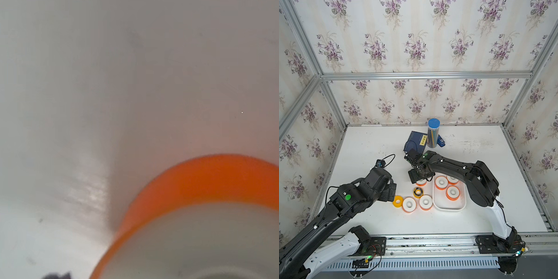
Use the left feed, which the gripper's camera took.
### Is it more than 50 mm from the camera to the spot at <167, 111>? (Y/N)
Y.

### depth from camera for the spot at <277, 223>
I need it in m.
0.091

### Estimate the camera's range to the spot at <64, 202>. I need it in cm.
12.7

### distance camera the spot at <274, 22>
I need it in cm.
9.6

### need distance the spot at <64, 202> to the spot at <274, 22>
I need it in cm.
7.9

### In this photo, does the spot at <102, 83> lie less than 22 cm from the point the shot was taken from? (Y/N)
Y.

